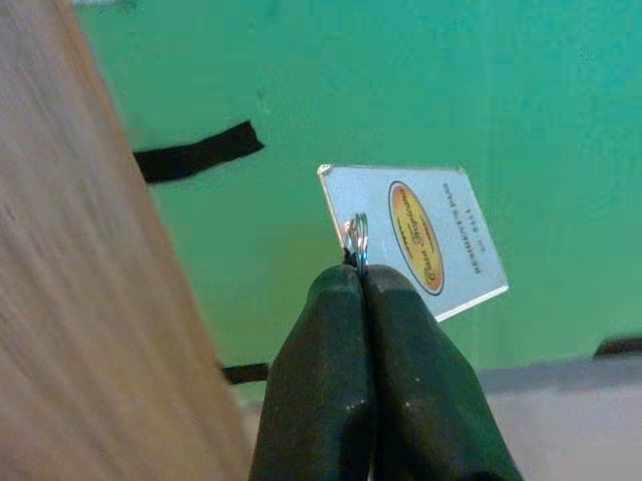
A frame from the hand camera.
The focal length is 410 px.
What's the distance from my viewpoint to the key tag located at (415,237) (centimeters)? about 14.0 cm
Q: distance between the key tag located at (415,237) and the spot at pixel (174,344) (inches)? about 17.0 in
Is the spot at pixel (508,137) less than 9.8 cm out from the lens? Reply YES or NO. NO
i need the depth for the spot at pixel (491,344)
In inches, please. about 10.8 in
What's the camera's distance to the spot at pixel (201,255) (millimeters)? about 229 mm
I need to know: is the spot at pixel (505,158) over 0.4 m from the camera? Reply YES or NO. NO
